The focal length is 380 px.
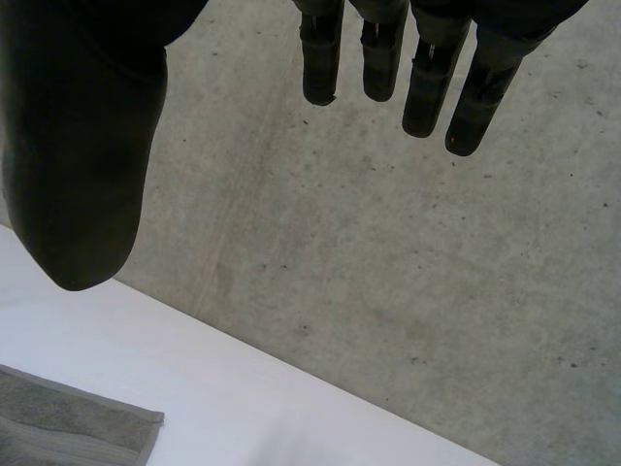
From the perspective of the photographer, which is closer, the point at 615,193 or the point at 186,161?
the point at 615,193

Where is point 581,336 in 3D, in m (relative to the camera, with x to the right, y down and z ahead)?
(0.444, 0.172, 0.613)

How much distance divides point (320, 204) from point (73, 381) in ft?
1.469

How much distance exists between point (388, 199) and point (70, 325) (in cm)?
54.2

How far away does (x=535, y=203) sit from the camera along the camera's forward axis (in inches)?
24.24

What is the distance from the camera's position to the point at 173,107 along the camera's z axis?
737mm

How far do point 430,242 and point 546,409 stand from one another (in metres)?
0.337

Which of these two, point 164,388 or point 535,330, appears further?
point 535,330

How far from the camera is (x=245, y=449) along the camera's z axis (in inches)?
17.99

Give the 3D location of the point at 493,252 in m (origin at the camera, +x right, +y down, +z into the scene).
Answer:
(0.310, 0.038, 0.633)

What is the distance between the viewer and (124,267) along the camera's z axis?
0.778 metres

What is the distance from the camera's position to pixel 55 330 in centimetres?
54.4

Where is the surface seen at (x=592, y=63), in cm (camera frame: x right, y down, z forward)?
(44.4, -25.9, 58.9)

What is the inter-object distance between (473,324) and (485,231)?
0.160m

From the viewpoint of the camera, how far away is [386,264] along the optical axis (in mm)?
671

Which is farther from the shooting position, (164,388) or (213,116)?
(213,116)

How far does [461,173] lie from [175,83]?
554 millimetres

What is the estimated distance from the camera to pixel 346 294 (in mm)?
689

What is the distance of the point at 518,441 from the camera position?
2.114ft

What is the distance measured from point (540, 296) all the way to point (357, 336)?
312 millimetres

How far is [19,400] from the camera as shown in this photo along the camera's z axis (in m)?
0.401
